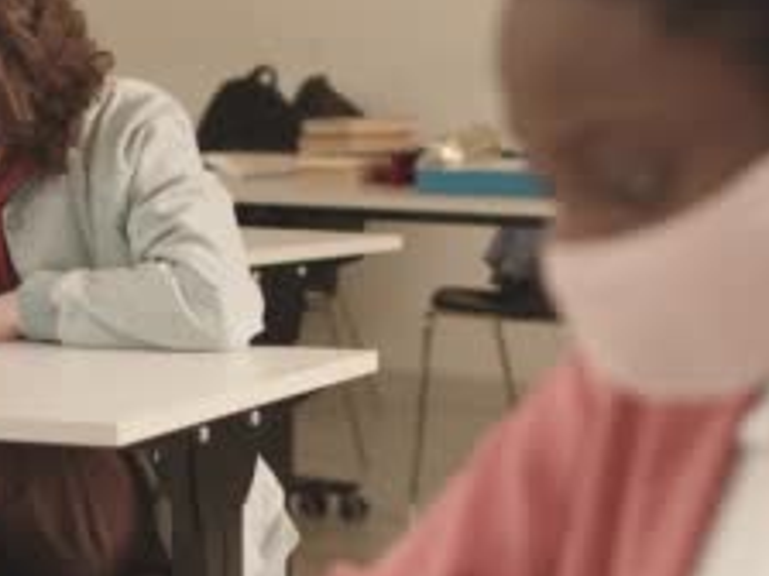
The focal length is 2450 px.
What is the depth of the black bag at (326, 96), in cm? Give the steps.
Edge pixels: (294, 110), (360, 107)
Physical span ≈ 20.4 cm
Apparent span = √((360 − 294)² + (110 − 107)²) = 66 px
Distance from the camera = focal length × physical span ÷ apparent span = 2450 × 20.4 ÷ 66 = 757.3 cm
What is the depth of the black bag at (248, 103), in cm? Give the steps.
Edge pixels: (196, 122), (300, 122)
Physical span ≈ 31.6 cm
Apparent span = 300 − 196 = 104 px
Distance from the camera = focal length × physical span ÷ apparent span = 2450 × 31.6 ÷ 104 = 744.4 cm
